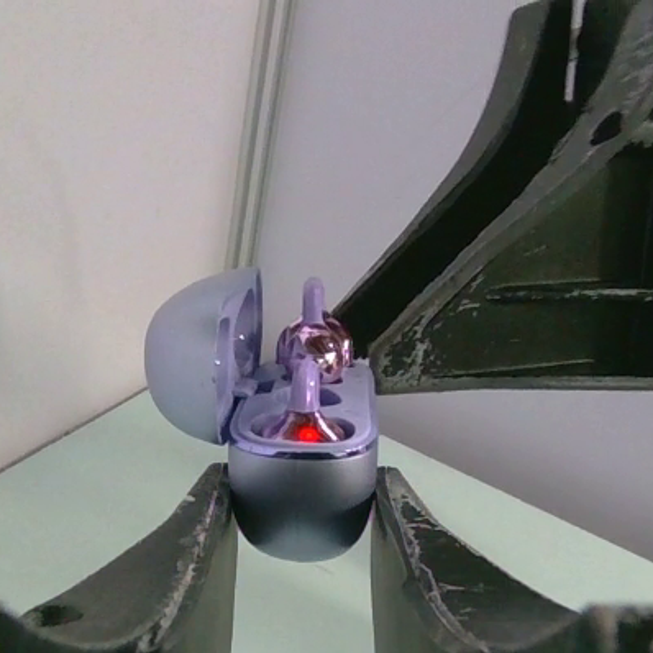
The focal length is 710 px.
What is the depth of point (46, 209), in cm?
62.6
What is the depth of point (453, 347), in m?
0.175
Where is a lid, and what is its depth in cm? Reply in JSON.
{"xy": [204, 324], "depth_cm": 12.3}
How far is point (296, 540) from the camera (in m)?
0.103
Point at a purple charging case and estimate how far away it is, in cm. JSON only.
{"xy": [301, 483], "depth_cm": 12.0}
